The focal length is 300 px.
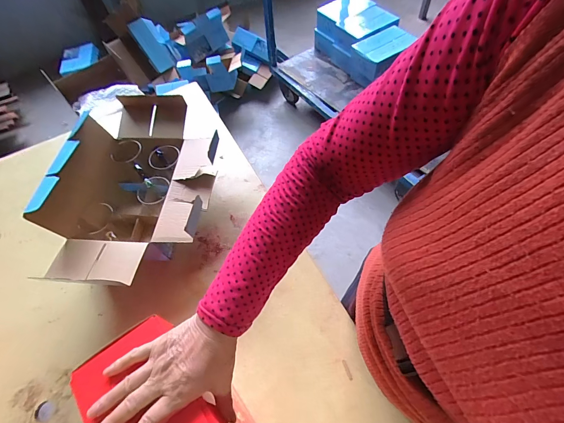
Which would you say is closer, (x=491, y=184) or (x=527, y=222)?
(x=527, y=222)

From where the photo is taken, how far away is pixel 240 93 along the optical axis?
79.15 inches

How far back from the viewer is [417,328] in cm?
27.1

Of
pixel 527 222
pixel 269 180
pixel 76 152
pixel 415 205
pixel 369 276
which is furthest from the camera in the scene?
pixel 269 180

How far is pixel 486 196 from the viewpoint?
0.206 m

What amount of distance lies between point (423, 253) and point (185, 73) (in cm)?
185.2

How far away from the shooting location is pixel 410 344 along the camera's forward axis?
30.3 centimetres

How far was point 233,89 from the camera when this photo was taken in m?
1.946

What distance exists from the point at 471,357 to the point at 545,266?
3.69 inches

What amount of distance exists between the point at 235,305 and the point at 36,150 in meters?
1.011

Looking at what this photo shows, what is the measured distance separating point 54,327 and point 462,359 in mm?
779

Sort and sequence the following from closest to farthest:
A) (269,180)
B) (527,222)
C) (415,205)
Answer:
(527,222) < (415,205) < (269,180)

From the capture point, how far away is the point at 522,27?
17.9 cm

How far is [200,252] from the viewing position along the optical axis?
72.7 centimetres

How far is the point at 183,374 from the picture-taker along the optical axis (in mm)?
324

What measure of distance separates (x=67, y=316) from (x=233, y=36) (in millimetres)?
1940

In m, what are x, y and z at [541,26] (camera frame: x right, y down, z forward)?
(0.147, -0.105, 0.171)

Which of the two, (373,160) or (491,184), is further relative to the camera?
(373,160)

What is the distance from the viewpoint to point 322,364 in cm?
58.8

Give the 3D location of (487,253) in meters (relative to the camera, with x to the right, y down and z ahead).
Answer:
(0.141, 0.029, 0.206)

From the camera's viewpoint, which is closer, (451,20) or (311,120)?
(451,20)

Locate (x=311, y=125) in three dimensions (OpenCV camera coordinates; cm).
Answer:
(18.3, -54.2, 188.4)

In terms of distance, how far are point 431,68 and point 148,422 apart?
0.420 meters
